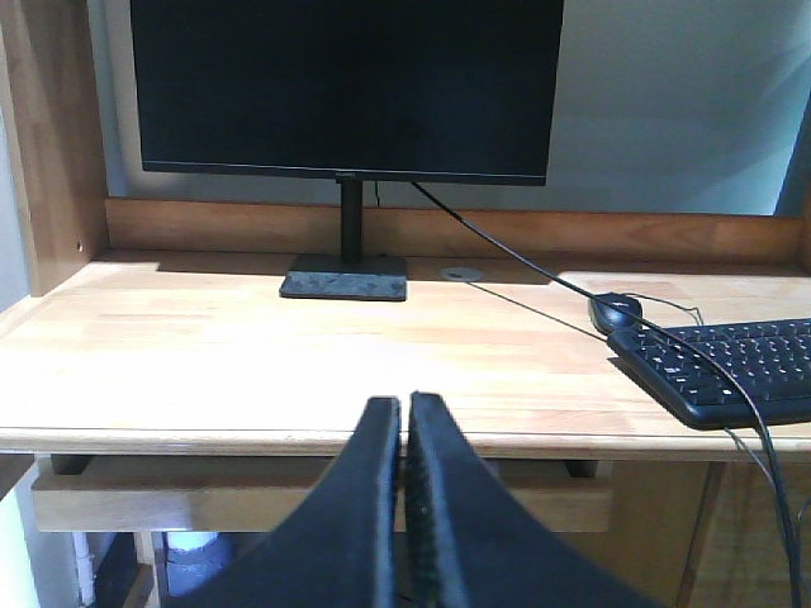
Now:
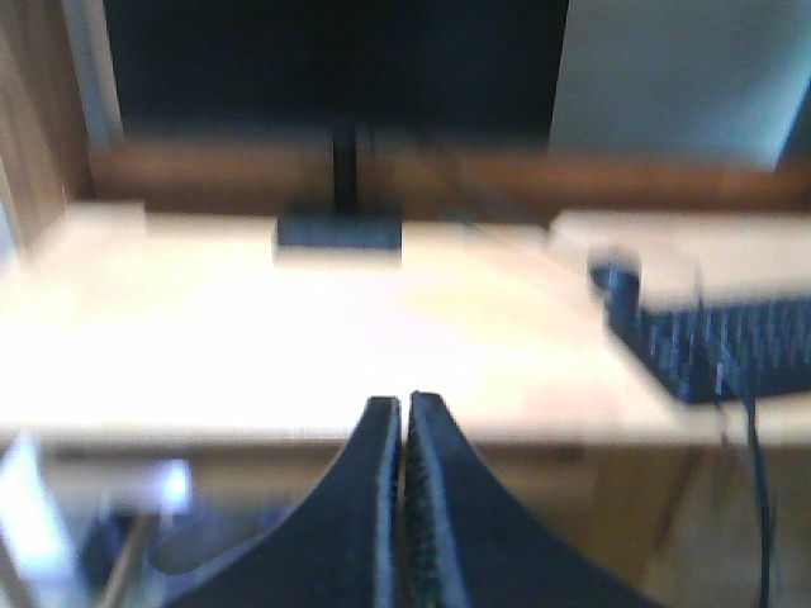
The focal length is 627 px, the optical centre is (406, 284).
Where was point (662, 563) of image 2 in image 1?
[685, 606]
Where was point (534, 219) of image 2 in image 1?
[534, 265]
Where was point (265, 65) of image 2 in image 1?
[279, 117]
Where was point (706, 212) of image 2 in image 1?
[703, 265]
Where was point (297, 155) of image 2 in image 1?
[306, 210]
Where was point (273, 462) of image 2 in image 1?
[277, 484]
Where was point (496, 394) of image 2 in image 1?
[504, 411]
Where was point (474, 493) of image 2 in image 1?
on the gripper
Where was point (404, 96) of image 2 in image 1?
[409, 145]
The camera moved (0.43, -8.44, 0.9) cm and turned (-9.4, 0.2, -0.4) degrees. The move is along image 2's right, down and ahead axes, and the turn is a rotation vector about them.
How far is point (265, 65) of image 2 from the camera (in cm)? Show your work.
In image 1: (279, 117)
Lens distortion: small
Corrected for the turn = (279, 117) rotated by (9.4, -0.2, 0.4) degrees = (271, 0)
Parallax in y = 0 - 65 = -65 px
Pixels from centre = 0 - 284 = -284 px
Depth = (focal length · move down - pixels from centre · move ahead) / parallax = (627 · (-8.44) - (-284) · 0.9) / (-65) = (-5291.88 - (-255.6)) / (-65) = -5036.28 / (-65) = 77.5 cm
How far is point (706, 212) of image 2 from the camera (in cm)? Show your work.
In image 1: (703, 265)
Lens distortion: small
Corrected for the turn = (703, 265) rotated by (9.4, -0.2, 0.4) degrees = (706, 163)
Parallax in y = 163 - 212 = -49 px
Pixels from centre = 163 - 284 = -121 px
Depth = (focal length · move down - pixels from centre · move ahead) / parallax = (627 · (-8.44) - (-121) · 0.9) / (-49) = (-5291.88 - (-108.9)) / (-49) = -5182.98 / (-49) = 105.8 cm
